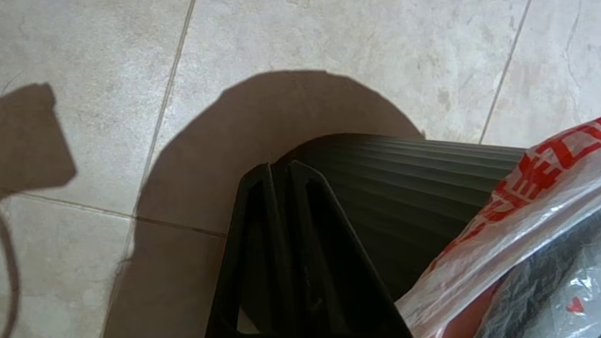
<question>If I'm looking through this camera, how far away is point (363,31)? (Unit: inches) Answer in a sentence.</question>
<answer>Point (363,31) is at a depth of 17.3 inches.</answer>
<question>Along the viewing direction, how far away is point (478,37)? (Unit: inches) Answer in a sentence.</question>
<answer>Point (478,37) is at a depth of 19.3 inches.</answer>
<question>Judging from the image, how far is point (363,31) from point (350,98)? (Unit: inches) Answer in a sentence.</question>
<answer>Point (350,98) lies at a distance from point (363,31) of about 2.2 inches.</answer>
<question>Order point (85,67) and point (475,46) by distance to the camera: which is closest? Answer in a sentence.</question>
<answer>Looking at point (85,67) and point (475,46), the camera sits closer to point (85,67).</answer>
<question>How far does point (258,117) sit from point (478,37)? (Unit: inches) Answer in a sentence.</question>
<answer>As the crow flies, point (478,37) to point (258,117) is 8.7 inches.</answer>
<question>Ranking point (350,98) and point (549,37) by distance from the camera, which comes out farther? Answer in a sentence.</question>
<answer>Of point (350,98) and point (549,37), the more distant from the viewpoint is point (549,37).</answer>
